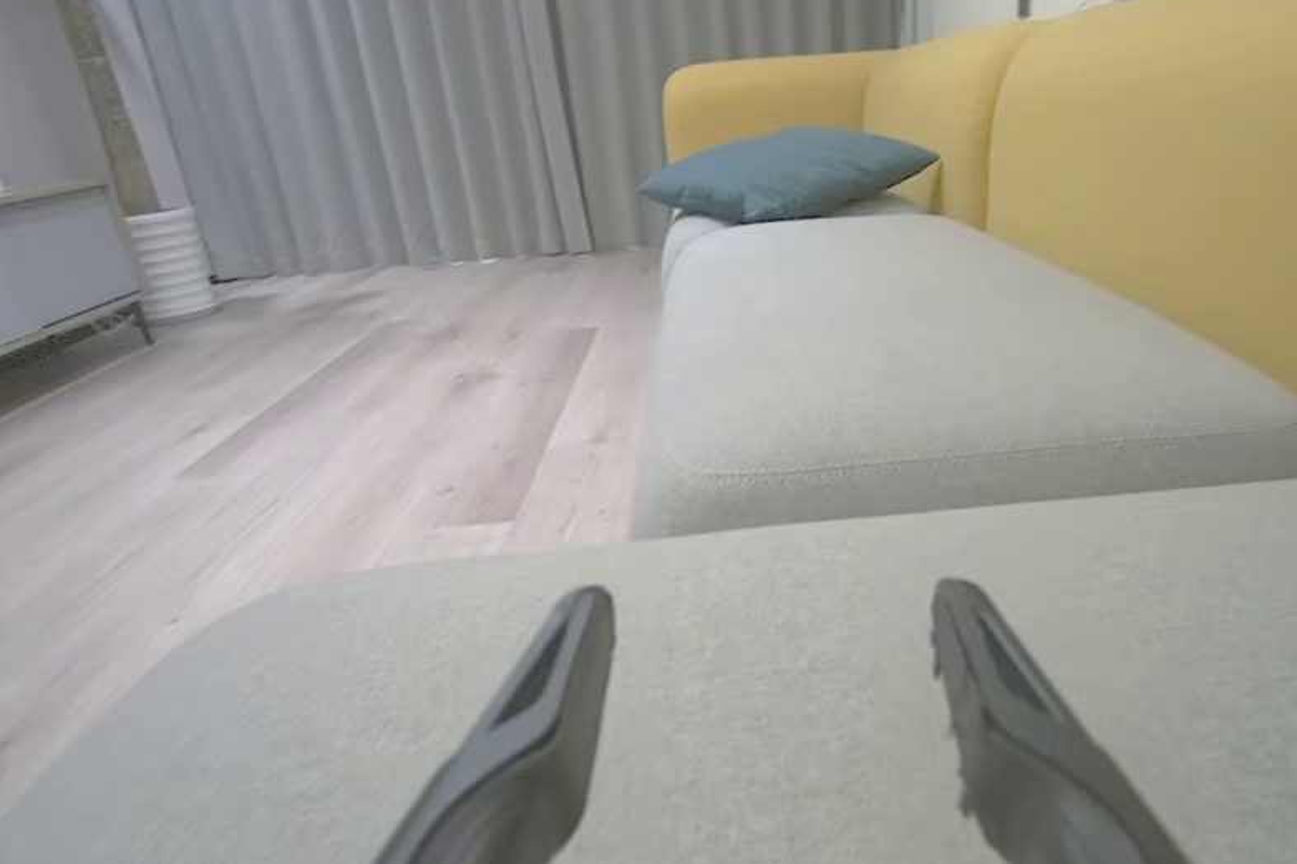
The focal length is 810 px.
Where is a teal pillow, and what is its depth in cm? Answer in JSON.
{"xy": [786, 176], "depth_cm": 157.3}
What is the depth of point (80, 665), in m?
1.004
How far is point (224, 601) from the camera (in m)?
1.124
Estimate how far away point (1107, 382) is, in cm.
65.5
